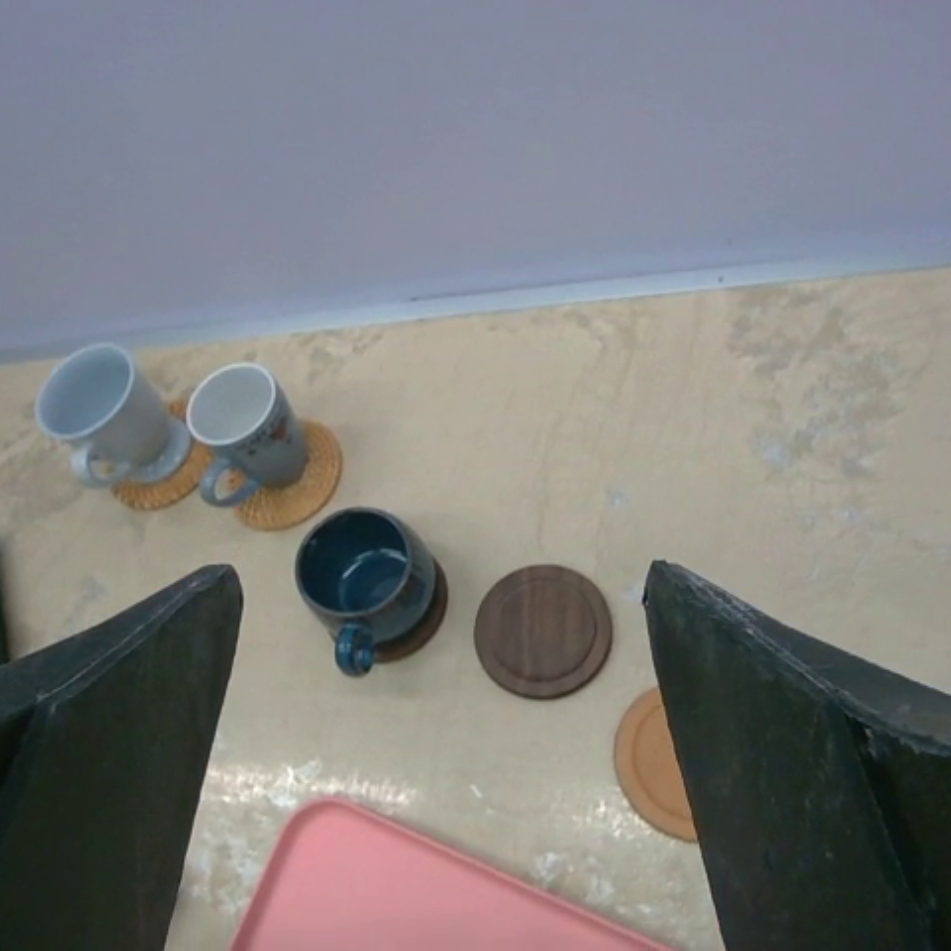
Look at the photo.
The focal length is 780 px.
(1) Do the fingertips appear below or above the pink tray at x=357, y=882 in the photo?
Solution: above
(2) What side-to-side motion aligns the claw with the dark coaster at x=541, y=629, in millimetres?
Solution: right: 63 mm
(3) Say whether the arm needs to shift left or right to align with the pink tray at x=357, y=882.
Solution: left
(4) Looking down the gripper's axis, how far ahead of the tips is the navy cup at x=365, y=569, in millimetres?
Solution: 227 mm
